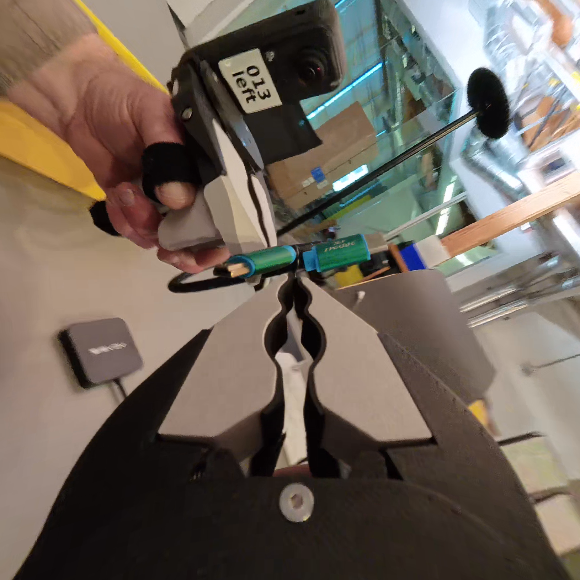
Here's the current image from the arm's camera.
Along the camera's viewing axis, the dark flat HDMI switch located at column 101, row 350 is 11 in out.
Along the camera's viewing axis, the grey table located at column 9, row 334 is 9 in out.
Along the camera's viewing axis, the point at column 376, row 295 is 22 in out.
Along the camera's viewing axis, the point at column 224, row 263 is 5 in out.
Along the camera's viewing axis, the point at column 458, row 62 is 114 in out.
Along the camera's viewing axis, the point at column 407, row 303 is 23 in out.
